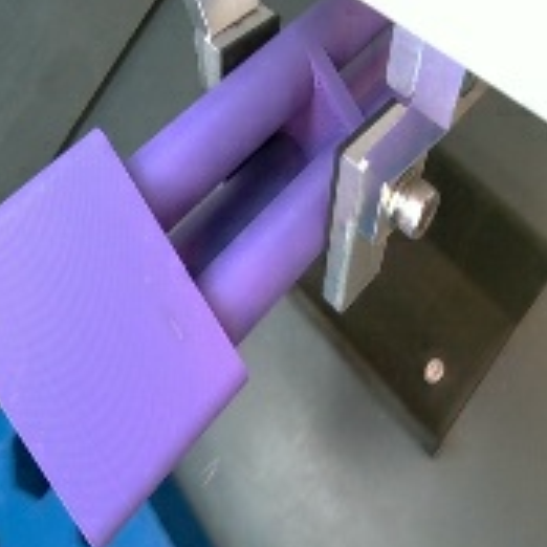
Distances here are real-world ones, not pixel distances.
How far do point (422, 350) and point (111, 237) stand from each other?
0.765ft

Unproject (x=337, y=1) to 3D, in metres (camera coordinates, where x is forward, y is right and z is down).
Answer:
(0.146, 0.018, -0.058)

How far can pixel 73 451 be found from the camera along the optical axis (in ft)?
0.312

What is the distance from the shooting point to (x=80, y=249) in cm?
10.2

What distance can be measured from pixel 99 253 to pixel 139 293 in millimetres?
11

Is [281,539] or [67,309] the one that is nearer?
[67,309]

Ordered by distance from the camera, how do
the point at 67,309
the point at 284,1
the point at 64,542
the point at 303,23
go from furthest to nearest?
the point at 284,1, the point at 64,542, the point at 303,23, the point at 67,309

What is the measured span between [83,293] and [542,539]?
10.83 inches

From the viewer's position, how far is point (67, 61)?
39.1 centimetres

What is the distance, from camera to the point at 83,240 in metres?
0.103

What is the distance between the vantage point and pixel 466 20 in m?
0.074

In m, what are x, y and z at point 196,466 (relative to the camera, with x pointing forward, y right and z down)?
(0.330, -0.053, 0.099)

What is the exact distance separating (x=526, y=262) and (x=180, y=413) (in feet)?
0.760

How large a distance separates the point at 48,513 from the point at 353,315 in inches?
8.45

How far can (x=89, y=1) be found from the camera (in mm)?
387

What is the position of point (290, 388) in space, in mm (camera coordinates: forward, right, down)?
(323, 11, 57)

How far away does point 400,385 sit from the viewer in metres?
0.297

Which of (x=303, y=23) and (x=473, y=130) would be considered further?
(x=473, y=130)

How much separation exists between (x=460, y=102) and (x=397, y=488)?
22.7cm

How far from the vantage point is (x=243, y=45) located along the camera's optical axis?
13.9cm

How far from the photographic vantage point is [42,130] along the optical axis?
0.396 m

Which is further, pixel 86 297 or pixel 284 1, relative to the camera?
pixel 284 1

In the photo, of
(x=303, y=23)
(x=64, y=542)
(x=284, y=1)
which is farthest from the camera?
(x=284, y=1)
